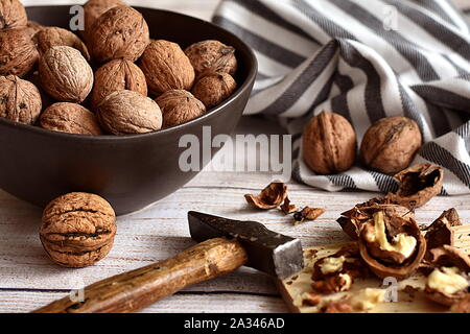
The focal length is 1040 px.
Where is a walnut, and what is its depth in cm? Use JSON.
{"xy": [77, 229], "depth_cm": 54.2}
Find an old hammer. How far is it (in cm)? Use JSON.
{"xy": [191, 265], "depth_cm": 53.5}
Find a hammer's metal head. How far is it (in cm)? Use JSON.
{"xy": [253, 242], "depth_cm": 54.4}
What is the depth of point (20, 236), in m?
0.588
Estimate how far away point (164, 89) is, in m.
0.604
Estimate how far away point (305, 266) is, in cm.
55.5
